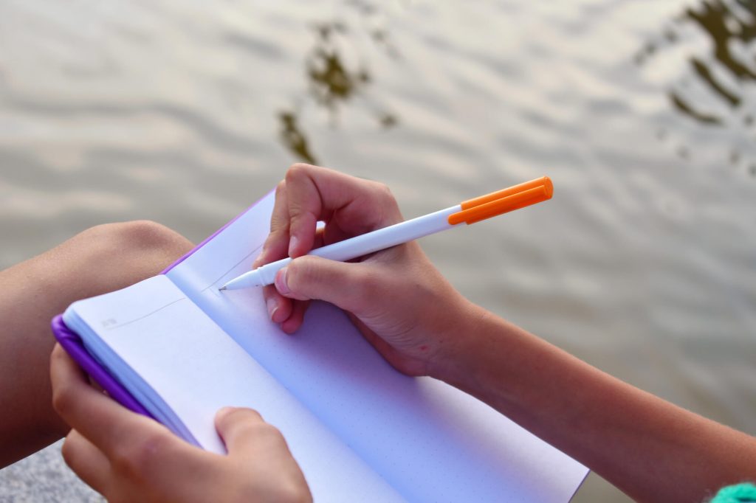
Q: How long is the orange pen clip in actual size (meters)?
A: 0.044 m.
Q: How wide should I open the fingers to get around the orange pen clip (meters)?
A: 0.009 m.
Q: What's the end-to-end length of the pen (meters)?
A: 0.142 m.
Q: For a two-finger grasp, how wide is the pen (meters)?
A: 0.008 m.
